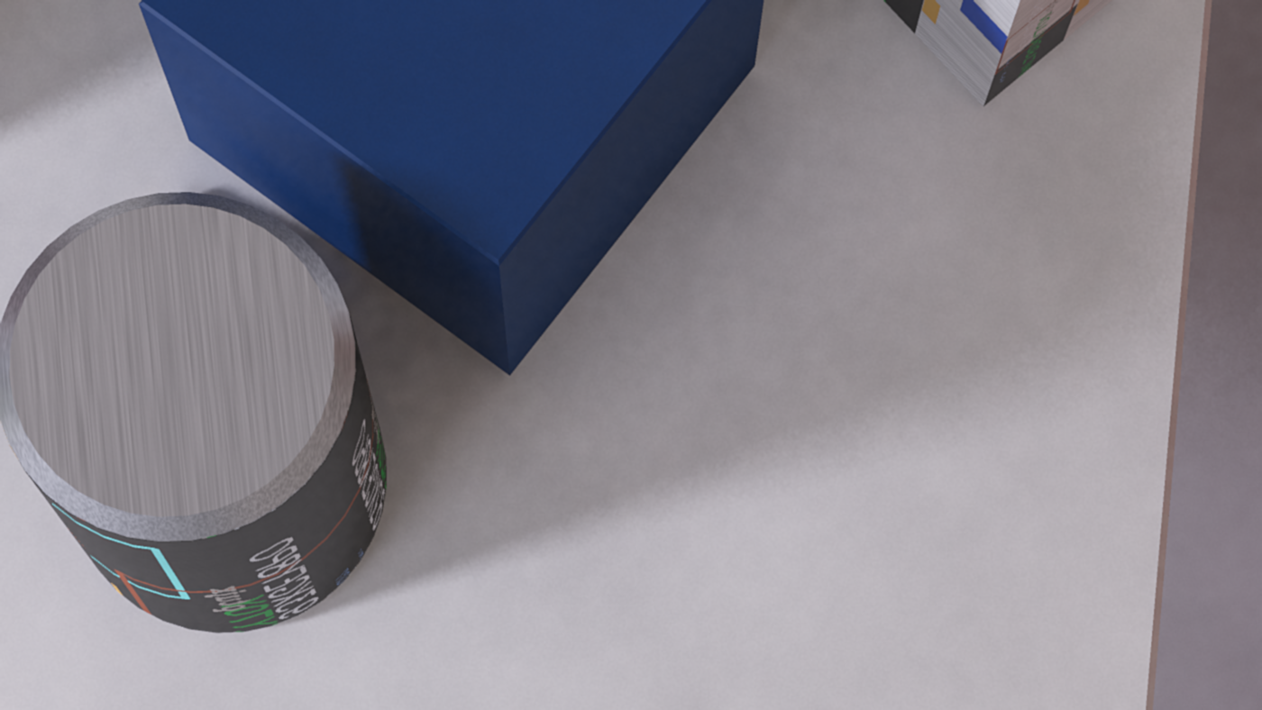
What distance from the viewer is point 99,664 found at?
2.426 feet

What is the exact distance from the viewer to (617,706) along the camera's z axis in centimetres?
73.8

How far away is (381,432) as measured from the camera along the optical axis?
75.5 cm

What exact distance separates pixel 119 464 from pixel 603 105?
130 mm

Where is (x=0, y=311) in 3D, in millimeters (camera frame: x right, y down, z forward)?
(-151, -10, 762)

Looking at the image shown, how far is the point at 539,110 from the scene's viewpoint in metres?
0.681

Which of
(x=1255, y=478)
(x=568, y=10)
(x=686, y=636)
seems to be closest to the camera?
(x=568, y=10)

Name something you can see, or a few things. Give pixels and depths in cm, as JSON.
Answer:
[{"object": "can", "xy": [196, 409], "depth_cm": 64.2}]

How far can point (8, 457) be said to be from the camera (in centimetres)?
75.2

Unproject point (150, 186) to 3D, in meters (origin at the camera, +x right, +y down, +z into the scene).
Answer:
(-0.117, -0.041, 0.771)

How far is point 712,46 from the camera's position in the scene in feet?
2.365

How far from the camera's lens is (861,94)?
779mm

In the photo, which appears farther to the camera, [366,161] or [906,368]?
[906,368]

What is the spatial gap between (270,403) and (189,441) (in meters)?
0.018

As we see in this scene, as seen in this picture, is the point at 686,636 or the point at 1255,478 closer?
the point at 686,636

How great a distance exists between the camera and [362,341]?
761 millimetres

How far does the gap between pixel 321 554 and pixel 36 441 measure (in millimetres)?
85

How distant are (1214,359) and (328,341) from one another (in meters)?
0.855
